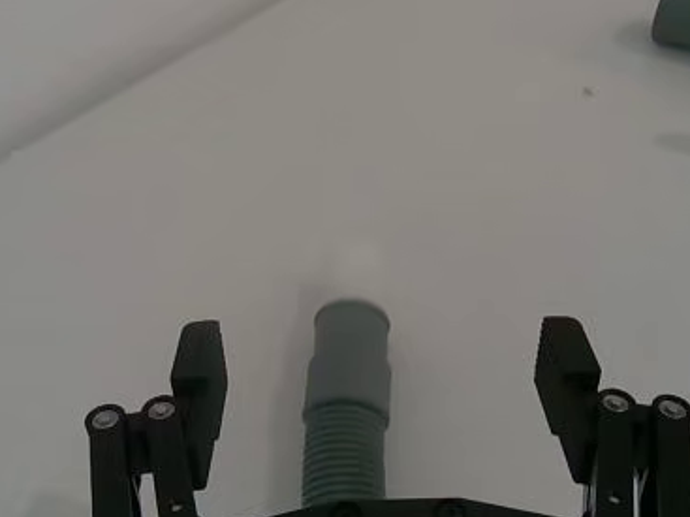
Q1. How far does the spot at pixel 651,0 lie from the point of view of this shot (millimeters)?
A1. approximately 394 millimeters

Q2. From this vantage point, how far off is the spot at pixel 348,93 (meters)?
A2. approximately 0.327 meters

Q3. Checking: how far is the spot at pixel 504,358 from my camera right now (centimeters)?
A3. approximately 24.2 centimeters

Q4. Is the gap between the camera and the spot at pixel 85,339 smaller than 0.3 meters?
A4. yes

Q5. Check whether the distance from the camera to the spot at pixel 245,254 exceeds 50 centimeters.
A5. no

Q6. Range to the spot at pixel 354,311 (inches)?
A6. approximately 9.1 inches

